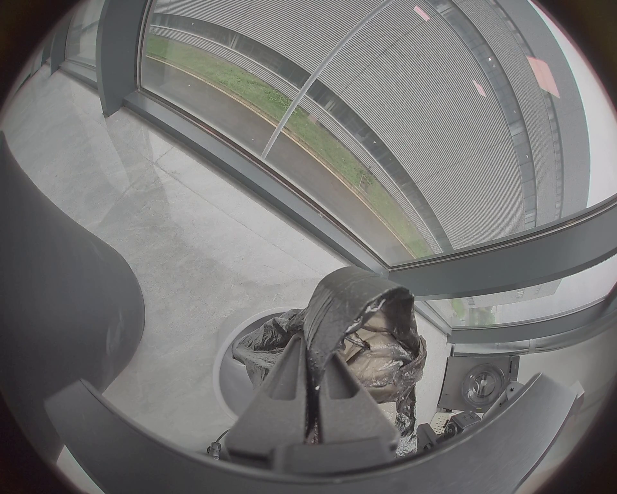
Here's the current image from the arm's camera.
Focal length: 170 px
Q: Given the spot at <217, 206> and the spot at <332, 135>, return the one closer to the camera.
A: the spot at <332, 135>
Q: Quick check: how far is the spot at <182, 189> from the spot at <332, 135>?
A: 43.7cm
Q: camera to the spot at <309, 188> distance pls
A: 55.4cm
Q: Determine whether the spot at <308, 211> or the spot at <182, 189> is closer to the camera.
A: the spot at <182, 189>
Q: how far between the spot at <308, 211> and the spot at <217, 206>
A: 29.8cm
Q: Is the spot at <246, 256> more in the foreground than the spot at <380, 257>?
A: yes
